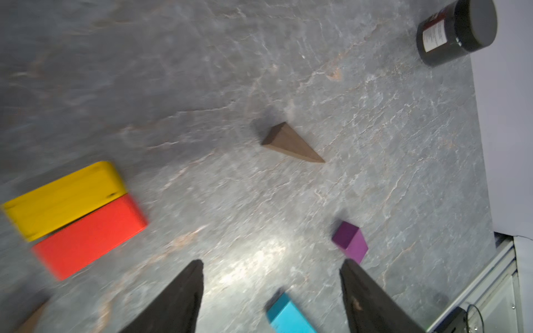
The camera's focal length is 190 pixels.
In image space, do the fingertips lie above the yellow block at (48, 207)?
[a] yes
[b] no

b

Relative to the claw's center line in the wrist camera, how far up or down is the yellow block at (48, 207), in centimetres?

0.4 centimetres up

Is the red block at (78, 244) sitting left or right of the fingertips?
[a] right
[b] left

b

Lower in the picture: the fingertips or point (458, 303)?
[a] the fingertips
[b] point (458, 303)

b

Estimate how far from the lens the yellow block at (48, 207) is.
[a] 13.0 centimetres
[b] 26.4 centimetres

a

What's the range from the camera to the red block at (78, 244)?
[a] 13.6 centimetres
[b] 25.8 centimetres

a

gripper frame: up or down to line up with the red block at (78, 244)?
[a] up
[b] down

b

